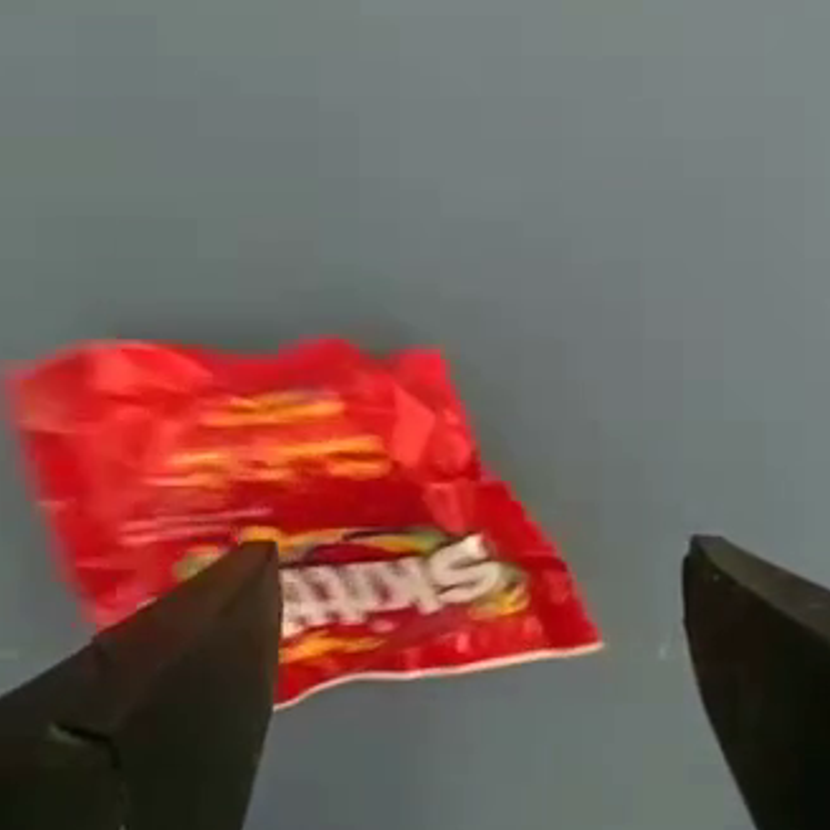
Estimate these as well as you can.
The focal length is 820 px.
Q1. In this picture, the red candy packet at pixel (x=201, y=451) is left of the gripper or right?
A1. left

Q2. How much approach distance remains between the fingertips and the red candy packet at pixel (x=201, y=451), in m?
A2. 0.015

